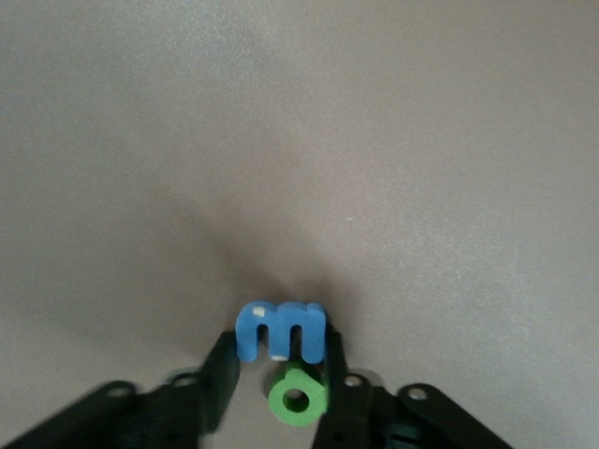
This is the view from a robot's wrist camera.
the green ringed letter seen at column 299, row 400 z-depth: 6.2 in
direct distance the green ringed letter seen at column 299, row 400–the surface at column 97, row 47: 6.4 in
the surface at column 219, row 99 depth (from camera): 5.4 in
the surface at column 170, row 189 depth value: 5.6 in
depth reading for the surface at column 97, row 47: 5.2 in
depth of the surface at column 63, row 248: 5.7 in
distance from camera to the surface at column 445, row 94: 5.4 in
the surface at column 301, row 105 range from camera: 5.4 in
